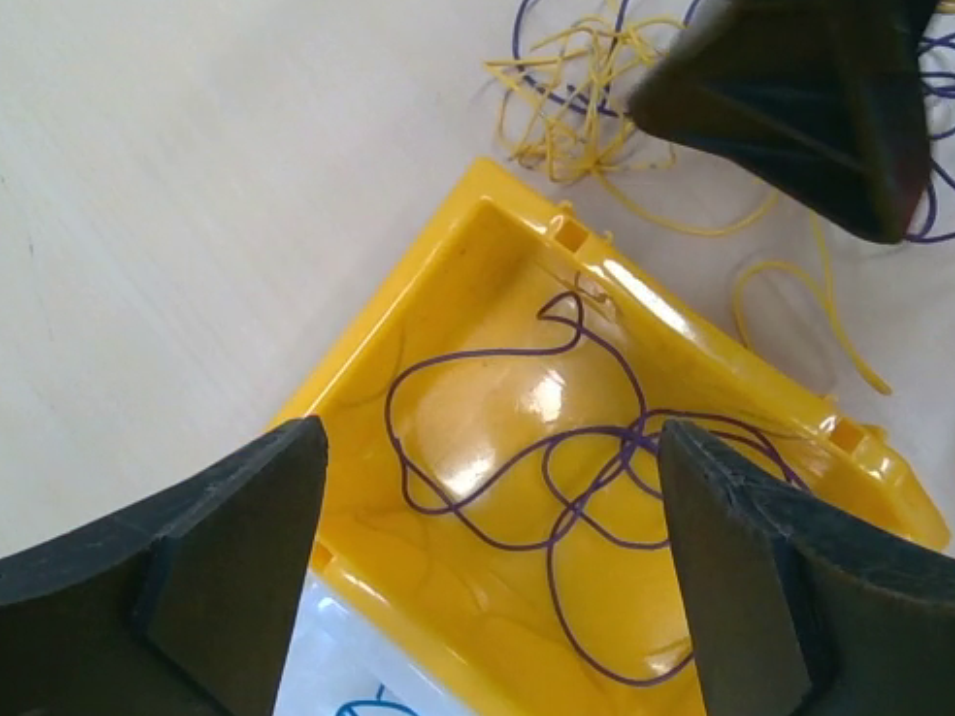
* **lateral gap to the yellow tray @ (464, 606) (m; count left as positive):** +0.01
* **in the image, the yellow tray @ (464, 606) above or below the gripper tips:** below
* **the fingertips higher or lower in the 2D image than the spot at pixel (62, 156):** lower
